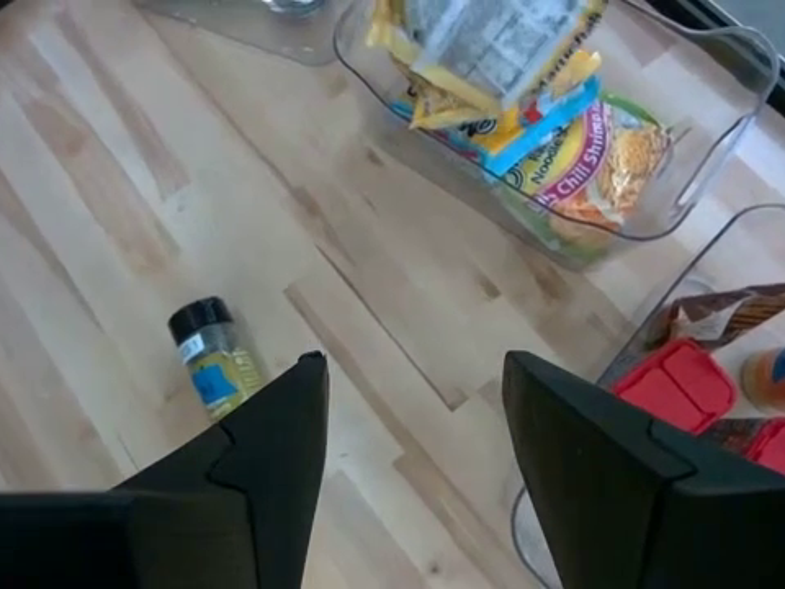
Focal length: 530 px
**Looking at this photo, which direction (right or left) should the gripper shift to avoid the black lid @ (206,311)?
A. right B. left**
A

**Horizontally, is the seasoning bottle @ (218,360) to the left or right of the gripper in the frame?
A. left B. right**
A

